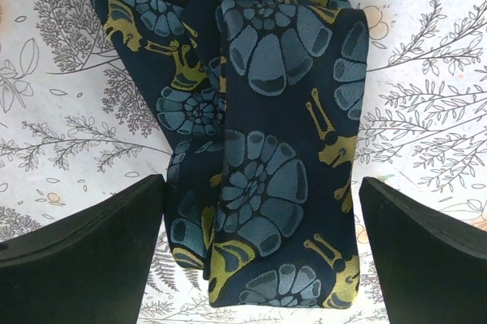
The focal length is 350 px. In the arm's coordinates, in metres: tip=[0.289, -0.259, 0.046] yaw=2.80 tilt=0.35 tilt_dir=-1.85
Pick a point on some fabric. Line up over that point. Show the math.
Fabric: at (265, 238)
Where the gripper would land: (263, 181)
Error right in the picture ≈ 0.002 m
Error up in the picture ≈ -0.009 m
Picture right, in the arm's axes = (cos(yaw), sin(yaw)) = (cos(2.80), sin(2.80)) = (-0.942, 0.335)
Picture up, in the arm's axes = (-sin(yaw), cos(yaw)) = (-0.335, -0.942)
Move = error right × picture right + error up × picture up = 0.002 × (-0.942, 0.335) + (-0.009) × (-0.335, -0.942) = (0.001, 0.009) m
Target = tip + move = (0.289, -0.259) + (0.001, 0.009) = (0.290, -0.250) m
Length of the move = √(0.001² + 0.009²) = 0.009 m
Lined up before the move (within 0.02 m)? 0.009 < 0.02, so yes
